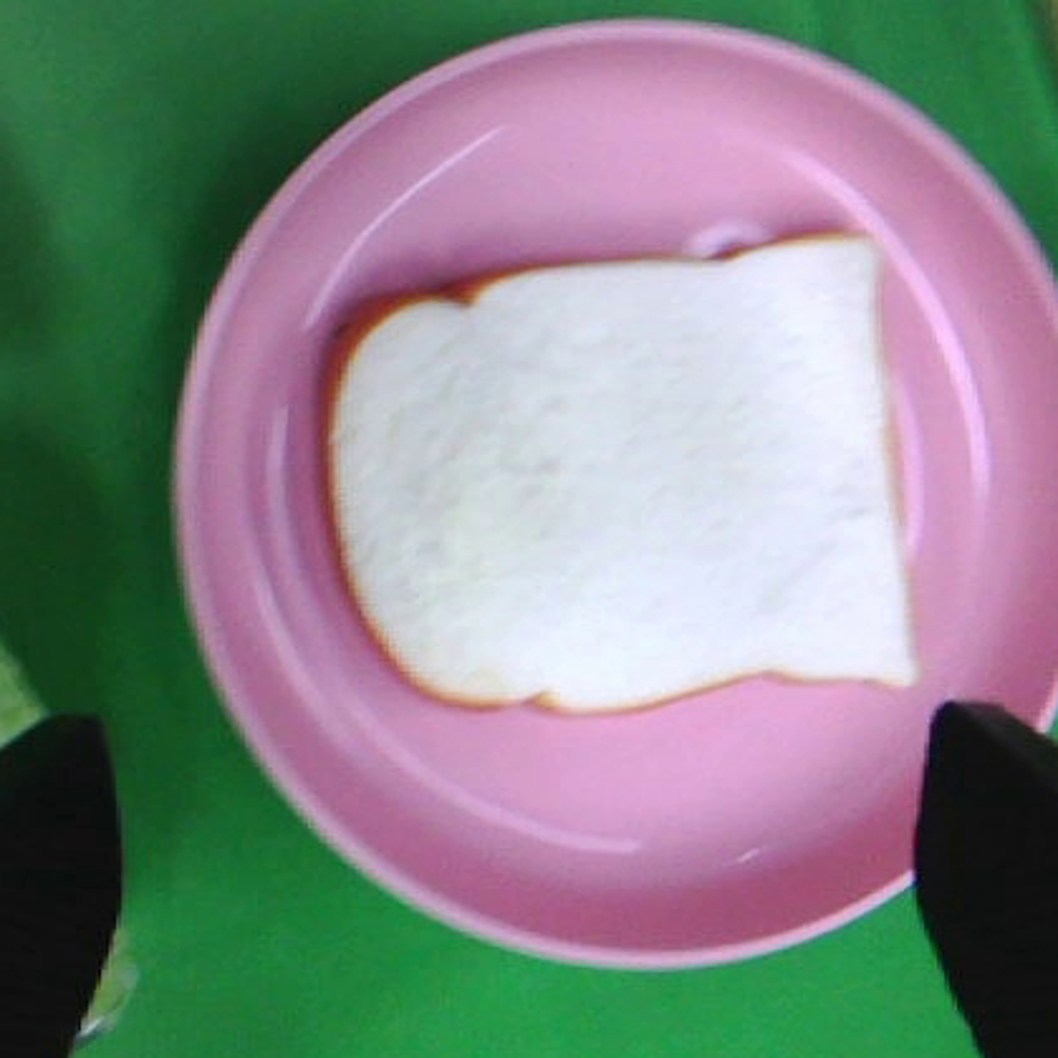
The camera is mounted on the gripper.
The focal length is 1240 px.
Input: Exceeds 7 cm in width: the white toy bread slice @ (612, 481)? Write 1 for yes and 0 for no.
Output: 1
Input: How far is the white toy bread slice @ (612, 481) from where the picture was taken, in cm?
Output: Around 26.8 cm
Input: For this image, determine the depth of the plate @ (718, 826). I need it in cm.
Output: Around 29.6 cm
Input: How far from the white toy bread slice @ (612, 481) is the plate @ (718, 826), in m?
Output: Around 0.091 m
